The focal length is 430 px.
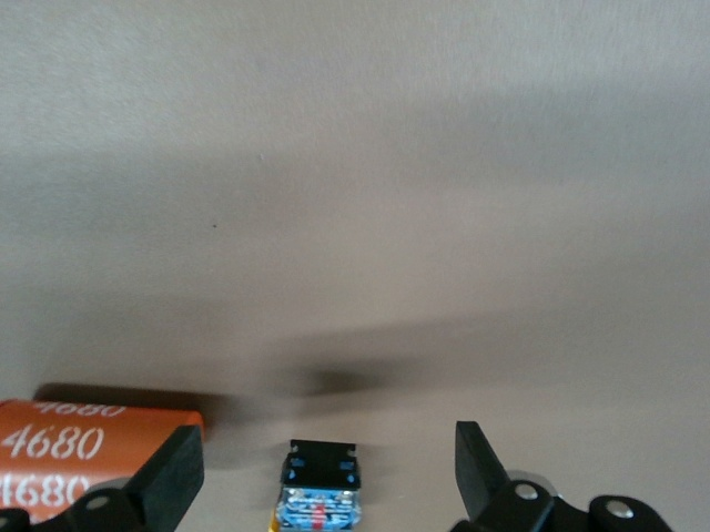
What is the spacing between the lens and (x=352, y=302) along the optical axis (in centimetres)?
18.2

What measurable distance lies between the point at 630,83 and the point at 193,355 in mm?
205

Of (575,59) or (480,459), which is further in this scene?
(575,59)

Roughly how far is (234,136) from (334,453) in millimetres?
147

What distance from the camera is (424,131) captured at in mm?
159

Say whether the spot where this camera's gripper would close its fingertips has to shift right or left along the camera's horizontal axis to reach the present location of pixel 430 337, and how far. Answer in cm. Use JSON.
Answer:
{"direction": "right", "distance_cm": 4.2}

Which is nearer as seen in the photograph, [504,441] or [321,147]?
[321,147]

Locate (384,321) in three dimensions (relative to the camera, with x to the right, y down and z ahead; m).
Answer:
(0.011, 0.022, 0.186)

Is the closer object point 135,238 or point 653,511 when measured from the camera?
point 653,511

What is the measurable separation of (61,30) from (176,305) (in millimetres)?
104

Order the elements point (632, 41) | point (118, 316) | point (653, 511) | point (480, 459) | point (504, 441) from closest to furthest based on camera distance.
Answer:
point (653, 511), point (480, 459), point (632, 41), point (118, 316), point (504, 441)

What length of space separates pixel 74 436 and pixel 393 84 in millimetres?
184

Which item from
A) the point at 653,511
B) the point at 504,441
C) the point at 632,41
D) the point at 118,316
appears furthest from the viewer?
the point at 504,441

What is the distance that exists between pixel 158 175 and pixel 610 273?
0.188 meters

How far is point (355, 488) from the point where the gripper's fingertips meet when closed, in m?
0.041

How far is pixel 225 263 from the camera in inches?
6.84

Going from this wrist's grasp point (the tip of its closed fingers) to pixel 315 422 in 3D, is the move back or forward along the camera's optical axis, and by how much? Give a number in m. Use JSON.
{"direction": "forward", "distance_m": 0.040}

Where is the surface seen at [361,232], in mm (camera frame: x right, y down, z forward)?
(1, -15, 172)

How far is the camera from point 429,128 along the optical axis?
159 millimetres

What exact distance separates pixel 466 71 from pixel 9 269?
193 mm

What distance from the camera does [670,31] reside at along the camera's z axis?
0.150 meters

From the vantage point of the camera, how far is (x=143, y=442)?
172 millimetres

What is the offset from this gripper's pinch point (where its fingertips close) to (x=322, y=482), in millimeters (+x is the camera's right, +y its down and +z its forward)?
(-6, 31, 23)

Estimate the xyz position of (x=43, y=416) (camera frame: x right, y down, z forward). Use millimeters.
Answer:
(-130, 60, 175)

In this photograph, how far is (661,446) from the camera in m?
0.218

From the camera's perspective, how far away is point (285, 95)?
153 millimetres

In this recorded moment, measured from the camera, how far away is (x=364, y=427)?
0.206m
